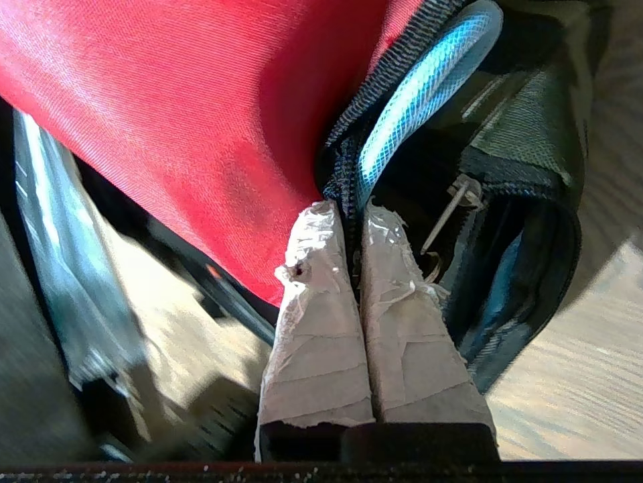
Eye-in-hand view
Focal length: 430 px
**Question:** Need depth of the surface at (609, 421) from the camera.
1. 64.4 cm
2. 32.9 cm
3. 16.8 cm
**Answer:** 2.

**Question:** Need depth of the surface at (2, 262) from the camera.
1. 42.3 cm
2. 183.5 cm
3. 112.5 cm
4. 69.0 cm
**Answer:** 4.

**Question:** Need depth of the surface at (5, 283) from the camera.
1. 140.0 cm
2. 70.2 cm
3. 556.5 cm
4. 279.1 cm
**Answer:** 2.

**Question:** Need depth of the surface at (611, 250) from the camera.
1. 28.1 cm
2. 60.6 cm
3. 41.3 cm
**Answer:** 1.

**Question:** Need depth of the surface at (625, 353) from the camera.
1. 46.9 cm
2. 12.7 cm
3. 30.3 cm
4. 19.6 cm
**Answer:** 3.

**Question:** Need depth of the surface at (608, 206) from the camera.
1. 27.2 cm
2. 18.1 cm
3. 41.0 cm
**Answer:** 1.

